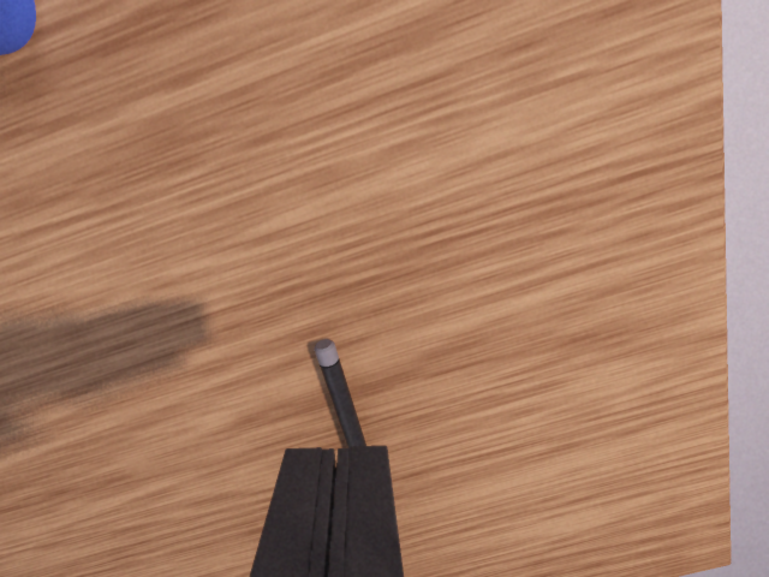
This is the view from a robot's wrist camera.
Which side of the fingers is pixel (671, 94) on, and how far over? Tell me briefly.
Just about 10.4 centimeters to the right.
For the gripper to line up with pixel (632, 515), what vertical move in the end effector's frame is needed? Tell me briefly.
Offset is 14.2 centimeters down.
Quick one: fingertip distance to the pen? Tell me briefly.
roughly 10.0 centimeters
Where does pixel (582, 495) sit laterally compared with the fingertips? Tell me briefly.
That's 11.0 centimeters to the right.
